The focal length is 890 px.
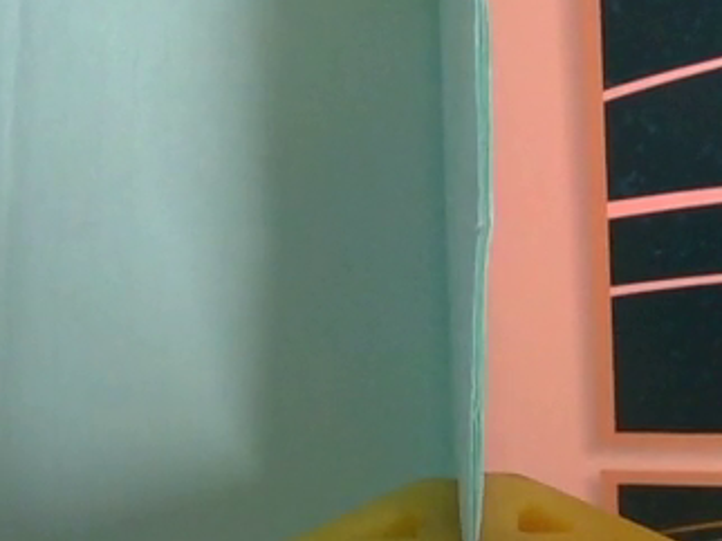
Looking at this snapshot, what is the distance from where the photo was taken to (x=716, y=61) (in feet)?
1.533

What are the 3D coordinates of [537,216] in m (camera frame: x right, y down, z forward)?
(0.108, -0.033, 0.534)

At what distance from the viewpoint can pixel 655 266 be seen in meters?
0.531

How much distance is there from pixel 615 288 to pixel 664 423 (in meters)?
0.106

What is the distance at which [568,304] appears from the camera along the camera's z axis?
0.556m

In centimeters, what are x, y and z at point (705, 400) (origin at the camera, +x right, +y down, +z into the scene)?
(22.4, 8.5, 56.6)

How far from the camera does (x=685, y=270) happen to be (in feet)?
1.733

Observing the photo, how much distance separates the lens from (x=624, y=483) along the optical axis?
609 mm

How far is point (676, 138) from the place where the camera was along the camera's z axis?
492mm

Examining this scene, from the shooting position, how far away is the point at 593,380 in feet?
1.894

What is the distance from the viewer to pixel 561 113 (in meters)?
0.501
